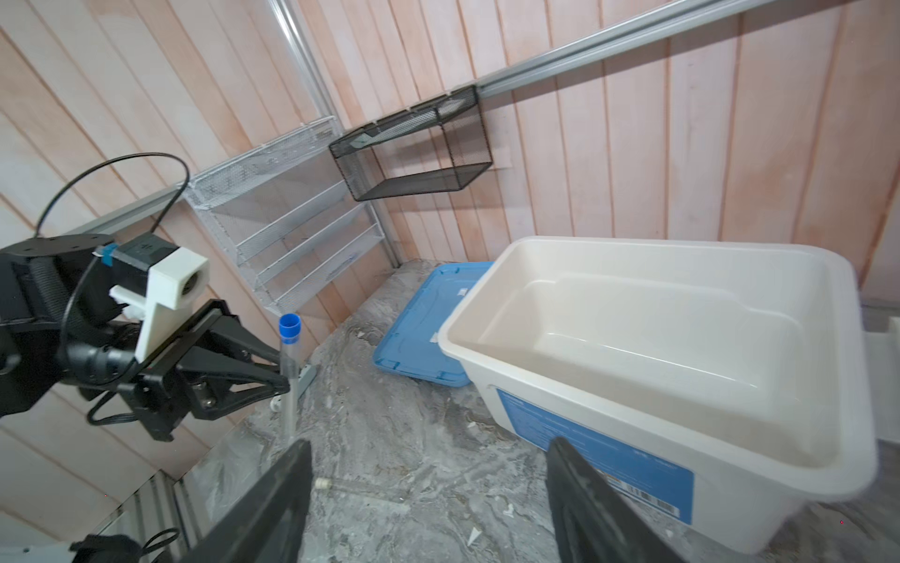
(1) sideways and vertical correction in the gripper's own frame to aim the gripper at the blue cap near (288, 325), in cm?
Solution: left 10.5 cm, down 5.4 cm
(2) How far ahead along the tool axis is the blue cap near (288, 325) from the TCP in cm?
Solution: 14.0 cm
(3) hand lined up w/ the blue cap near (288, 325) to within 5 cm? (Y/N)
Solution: N
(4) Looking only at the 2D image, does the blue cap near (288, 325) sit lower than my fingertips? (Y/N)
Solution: N
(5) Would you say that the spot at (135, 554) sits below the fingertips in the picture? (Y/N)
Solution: Y
